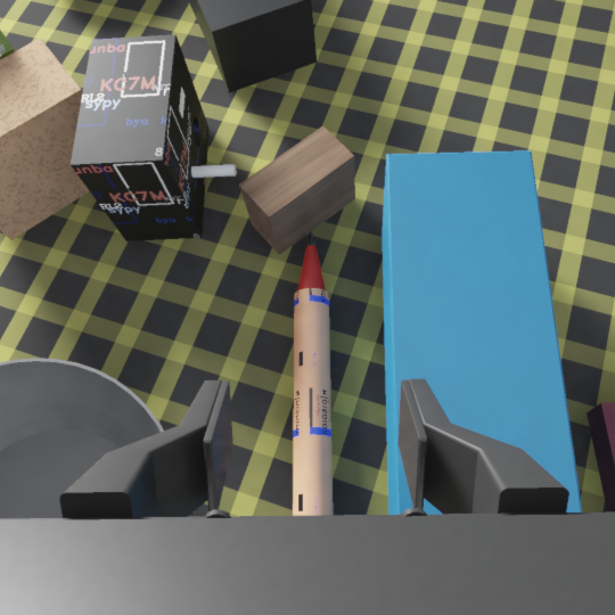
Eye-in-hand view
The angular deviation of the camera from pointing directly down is 23 degrees.
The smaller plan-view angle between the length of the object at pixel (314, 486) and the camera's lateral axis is 90 degrees.
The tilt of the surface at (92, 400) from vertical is 32 degrees.
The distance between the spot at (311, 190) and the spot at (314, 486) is 131 mm.
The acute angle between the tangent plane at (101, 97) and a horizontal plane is 0 degrees.
